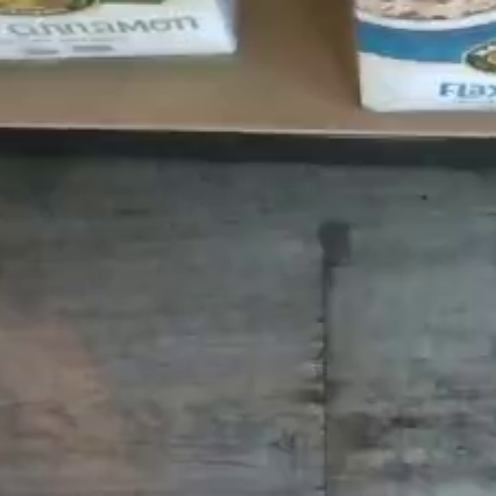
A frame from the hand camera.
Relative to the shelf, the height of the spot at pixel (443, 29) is 11 centimeters.
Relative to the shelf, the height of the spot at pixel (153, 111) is 0 centimeters.
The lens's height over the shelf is 52 centimeters.
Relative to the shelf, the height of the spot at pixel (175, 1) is 7 centimeters.
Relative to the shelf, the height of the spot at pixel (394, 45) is 9 centimeters.
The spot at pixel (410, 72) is 6 centimeters above the shelf.
